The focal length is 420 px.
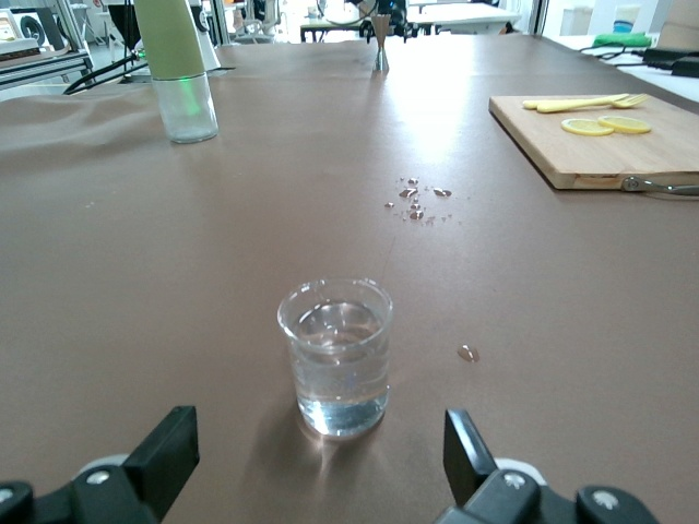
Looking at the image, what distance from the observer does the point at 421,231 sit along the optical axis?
35.2cm

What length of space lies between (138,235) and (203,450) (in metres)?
0.239

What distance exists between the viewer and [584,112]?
570 millimetres

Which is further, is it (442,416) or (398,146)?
(398,146)

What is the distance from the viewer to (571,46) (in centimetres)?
124.6

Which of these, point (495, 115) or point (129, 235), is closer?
point (129, 235)

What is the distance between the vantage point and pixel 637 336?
0.240m

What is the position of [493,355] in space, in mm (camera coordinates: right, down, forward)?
(78, 50, 233)

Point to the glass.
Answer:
(335, 356)

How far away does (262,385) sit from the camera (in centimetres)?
22.2

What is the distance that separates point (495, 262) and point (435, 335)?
0.094 meters

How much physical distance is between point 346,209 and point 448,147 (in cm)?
20.3

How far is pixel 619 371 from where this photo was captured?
0.219 meters

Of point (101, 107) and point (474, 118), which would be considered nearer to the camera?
point (474, 118)

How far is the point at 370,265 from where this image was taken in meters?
0.313

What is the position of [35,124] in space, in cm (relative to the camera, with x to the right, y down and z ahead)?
(-53.2, -23.4, 70.3)

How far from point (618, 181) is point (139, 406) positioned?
0.430 metres

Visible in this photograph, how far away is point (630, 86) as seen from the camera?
769mm
